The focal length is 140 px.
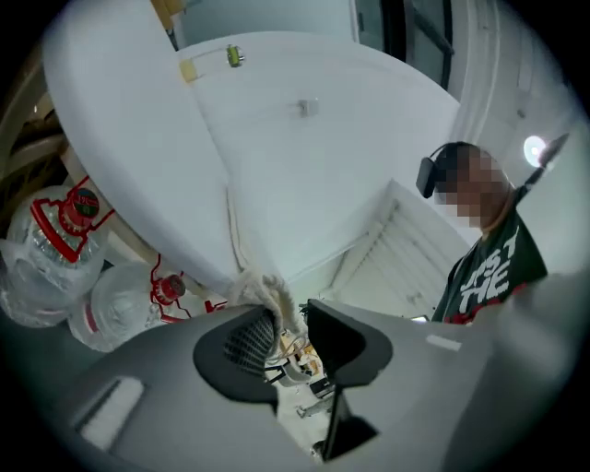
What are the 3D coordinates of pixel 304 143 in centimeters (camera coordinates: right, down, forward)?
(7.1, -49.6, 69.2)

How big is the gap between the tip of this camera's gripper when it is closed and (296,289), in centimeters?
328.2

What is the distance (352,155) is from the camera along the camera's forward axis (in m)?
0.90

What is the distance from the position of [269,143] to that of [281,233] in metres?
0.70

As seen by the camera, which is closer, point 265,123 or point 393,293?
point 265,123

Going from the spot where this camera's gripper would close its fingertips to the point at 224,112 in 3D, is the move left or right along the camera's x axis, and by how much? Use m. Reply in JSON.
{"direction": "left", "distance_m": 0.284}

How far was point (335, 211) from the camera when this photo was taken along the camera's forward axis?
1.31 m

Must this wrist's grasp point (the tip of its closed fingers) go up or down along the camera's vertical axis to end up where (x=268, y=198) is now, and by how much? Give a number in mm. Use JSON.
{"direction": "up", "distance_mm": 266}

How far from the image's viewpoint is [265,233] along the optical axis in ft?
3.48

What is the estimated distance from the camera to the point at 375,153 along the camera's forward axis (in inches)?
38.73

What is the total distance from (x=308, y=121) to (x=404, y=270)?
115.97 inches

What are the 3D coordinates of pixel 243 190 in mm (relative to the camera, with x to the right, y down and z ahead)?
(-265, -234, 728)

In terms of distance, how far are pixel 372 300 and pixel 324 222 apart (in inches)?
155.70

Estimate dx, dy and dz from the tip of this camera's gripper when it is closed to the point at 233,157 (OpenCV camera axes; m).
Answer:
(-0.282, -0.410, 0.472)

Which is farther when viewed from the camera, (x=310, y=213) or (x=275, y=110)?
(x=310, y=213)

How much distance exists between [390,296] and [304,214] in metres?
3.43

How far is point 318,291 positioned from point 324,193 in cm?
440.6

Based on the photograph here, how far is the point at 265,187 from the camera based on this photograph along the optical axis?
30.81 inches

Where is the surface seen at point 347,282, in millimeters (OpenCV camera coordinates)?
(2044, 1856, 4801)

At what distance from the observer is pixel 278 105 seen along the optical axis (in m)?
0.50

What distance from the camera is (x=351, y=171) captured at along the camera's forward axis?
1016 millimetres

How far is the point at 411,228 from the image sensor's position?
68.99 inches

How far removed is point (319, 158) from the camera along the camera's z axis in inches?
31.59

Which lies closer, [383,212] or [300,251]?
[300,251]

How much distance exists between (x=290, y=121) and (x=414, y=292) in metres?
3.46

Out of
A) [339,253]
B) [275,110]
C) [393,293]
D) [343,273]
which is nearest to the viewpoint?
[275,110]

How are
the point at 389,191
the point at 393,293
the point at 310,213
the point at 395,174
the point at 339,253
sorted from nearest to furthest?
the point at 310,213 → the point at 395,174 → the point at 389,191 → the point at 339,253 → the point at 393,293
